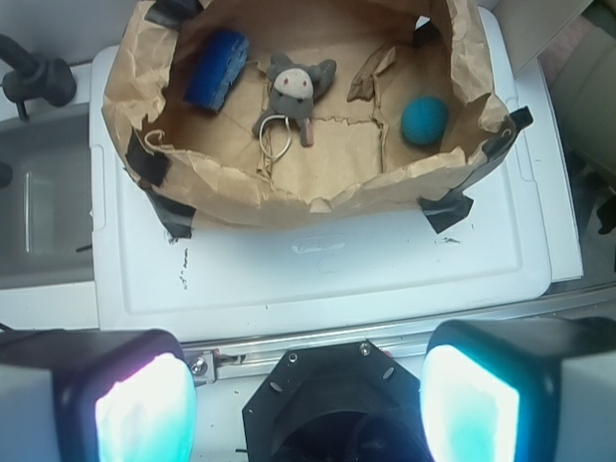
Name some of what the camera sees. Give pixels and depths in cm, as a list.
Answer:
- white lid (328,266): 29.5 cm

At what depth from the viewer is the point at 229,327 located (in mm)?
290

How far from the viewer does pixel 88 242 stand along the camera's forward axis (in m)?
0.30

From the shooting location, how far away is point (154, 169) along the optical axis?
0.18m

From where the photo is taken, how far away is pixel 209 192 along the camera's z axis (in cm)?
17.7

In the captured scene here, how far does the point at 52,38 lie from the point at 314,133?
0.28 m

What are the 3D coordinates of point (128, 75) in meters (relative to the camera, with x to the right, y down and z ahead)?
(-0.115, -0.100, 0.200)

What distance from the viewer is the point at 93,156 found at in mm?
306

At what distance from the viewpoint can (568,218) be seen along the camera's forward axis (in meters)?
0.30

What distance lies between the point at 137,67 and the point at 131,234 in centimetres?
15.6

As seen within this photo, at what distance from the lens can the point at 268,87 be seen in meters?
0.30

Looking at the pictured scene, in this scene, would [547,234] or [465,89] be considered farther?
[547,234]

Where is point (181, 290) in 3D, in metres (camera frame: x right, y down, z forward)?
(-0.115, 0.054, 0.293)

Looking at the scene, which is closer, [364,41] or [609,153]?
[364,41]

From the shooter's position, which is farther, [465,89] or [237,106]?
[237,106]

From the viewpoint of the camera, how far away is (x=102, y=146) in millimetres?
307

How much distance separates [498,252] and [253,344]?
236mm

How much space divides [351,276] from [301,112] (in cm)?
15.0
